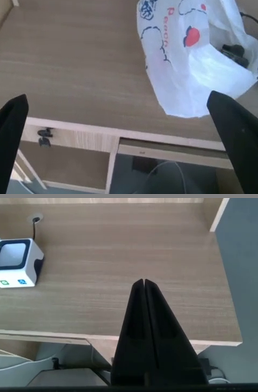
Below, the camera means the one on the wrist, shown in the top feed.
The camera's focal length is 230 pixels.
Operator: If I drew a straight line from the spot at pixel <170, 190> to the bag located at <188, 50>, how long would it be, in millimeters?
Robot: 870
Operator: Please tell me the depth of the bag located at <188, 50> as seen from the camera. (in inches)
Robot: 14.9
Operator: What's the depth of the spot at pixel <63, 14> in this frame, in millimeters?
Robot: 606
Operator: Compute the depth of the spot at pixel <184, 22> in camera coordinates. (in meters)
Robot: 0.395
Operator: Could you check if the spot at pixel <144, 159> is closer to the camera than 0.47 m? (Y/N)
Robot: N
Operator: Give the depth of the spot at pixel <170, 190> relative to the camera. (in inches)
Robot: 42.8
